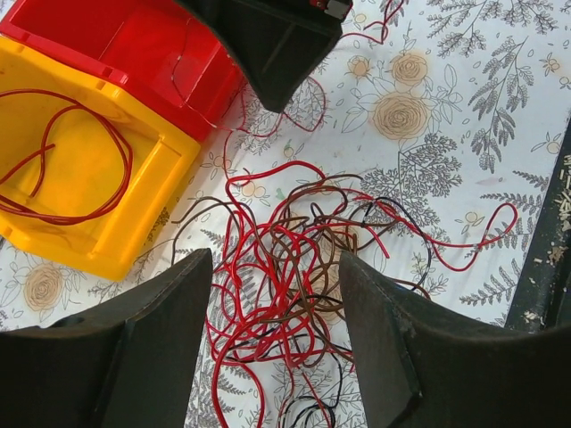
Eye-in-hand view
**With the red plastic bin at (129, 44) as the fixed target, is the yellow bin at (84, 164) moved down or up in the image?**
up

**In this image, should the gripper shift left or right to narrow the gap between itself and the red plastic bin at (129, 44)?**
left

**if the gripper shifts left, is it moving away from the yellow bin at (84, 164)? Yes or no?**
no

